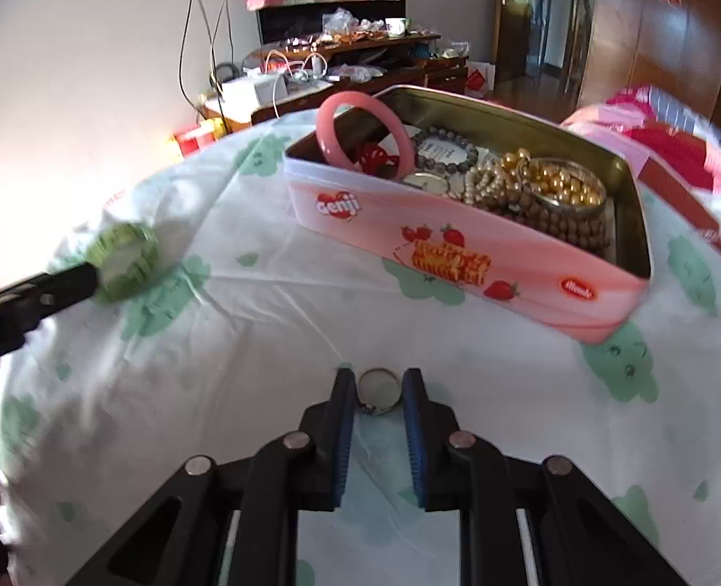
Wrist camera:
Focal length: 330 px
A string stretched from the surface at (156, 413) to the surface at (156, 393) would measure 11 mm.
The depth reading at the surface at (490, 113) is 216 mm.
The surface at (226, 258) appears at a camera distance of 183 mm.
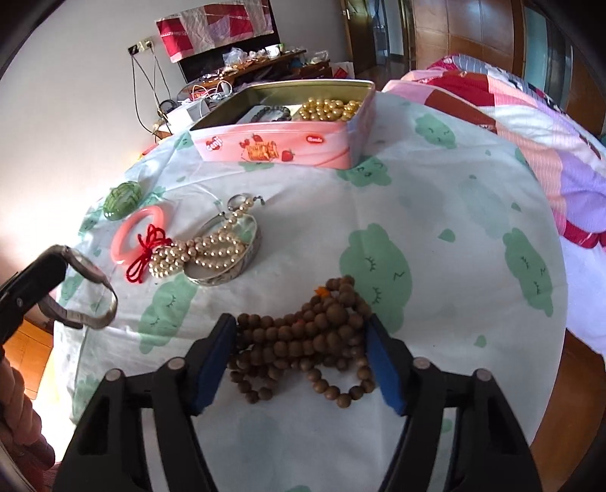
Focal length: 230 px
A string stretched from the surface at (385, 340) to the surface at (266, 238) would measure 115 mm.
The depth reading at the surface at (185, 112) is 901 mm.
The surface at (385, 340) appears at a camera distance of 89 mm.
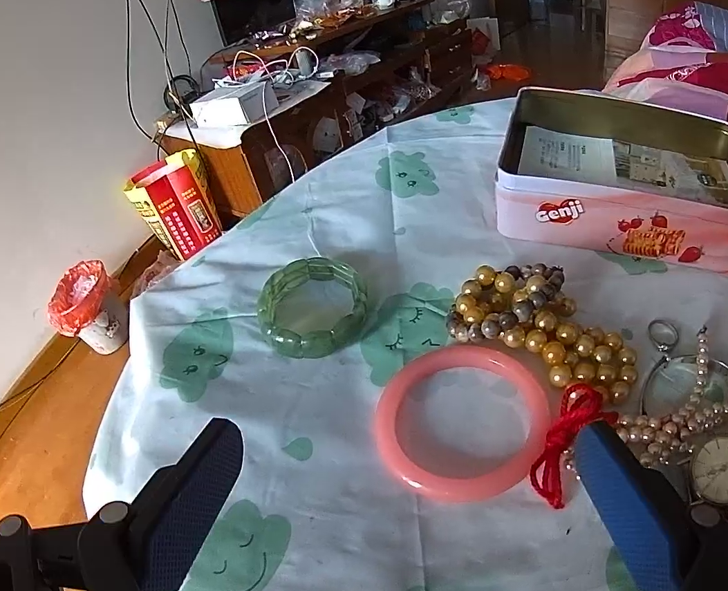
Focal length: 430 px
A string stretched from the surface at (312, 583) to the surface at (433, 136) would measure 352 mm.
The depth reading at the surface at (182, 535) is 74 mm.
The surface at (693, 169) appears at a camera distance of 279 mm.
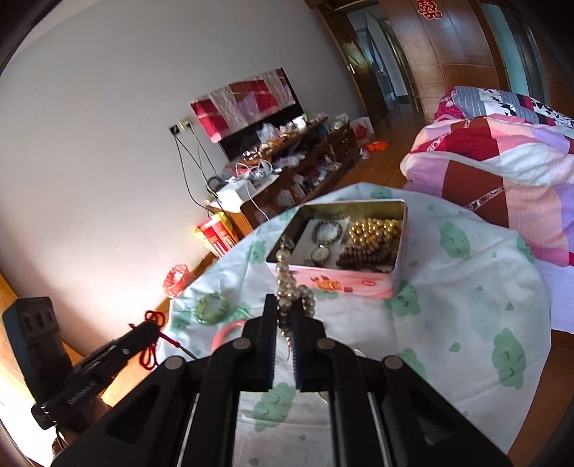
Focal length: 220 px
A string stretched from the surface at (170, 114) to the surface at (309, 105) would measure 1404 mm.
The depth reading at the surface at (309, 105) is 1968 mm.
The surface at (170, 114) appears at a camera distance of 1281 mm.
